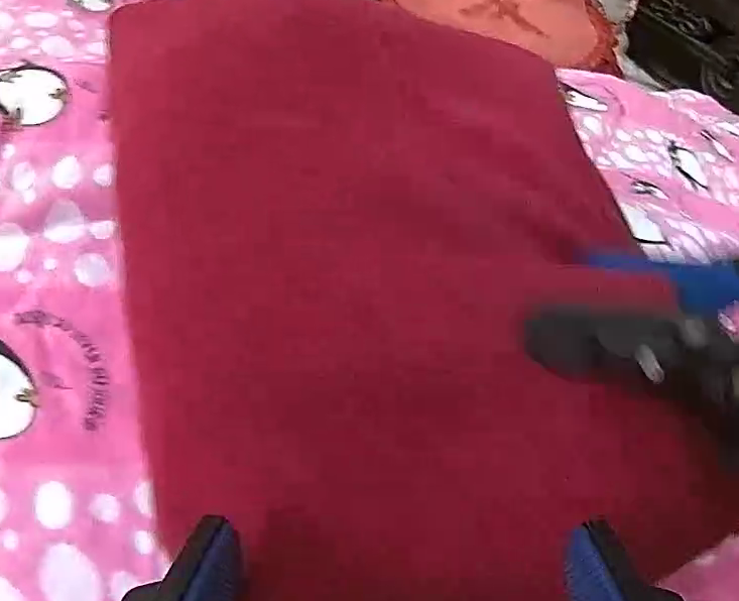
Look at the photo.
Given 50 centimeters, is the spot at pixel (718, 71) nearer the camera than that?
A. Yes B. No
B
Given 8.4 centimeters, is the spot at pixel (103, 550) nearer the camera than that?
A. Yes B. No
B
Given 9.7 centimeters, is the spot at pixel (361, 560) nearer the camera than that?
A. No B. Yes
A
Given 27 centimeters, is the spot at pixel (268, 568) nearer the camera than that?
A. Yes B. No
A
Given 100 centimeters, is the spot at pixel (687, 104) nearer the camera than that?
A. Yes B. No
A
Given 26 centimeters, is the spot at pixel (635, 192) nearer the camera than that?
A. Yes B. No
B
